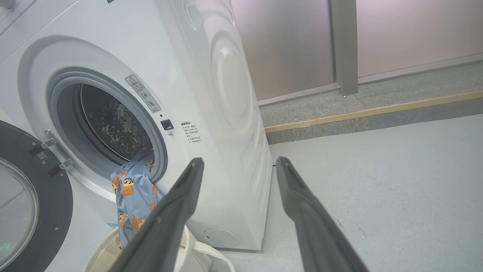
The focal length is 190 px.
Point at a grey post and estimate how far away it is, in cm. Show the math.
Pixel: (343, 45)
Opposite edges: (331, 48), (357, 47)
Span in the image = sqrt((357 - 331)**2 + (48 - 47)**2) = 26 px
Real span ~ 13.3 cm
Depth = focal length * real span / span in the image = 190 * 13.3 / 26 = 97.2 cm
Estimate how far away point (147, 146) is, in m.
0.645
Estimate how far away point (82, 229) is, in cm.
61.4
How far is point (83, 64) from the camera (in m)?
0.367
